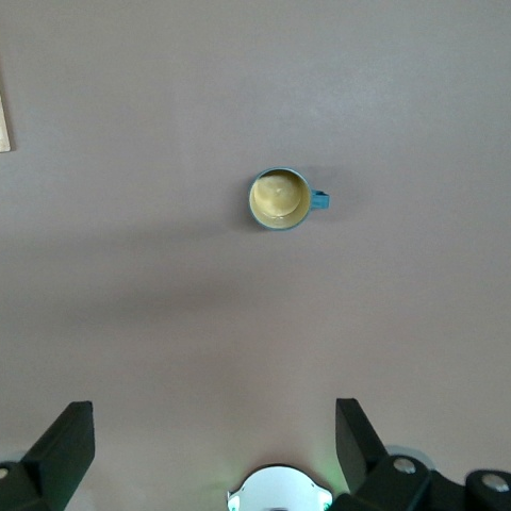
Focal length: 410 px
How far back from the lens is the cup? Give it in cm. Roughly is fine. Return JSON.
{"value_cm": 61}

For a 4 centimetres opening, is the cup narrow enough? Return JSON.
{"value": false}

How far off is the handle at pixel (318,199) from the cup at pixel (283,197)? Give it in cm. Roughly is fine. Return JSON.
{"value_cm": 5}

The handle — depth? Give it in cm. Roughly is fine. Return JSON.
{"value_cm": 59}

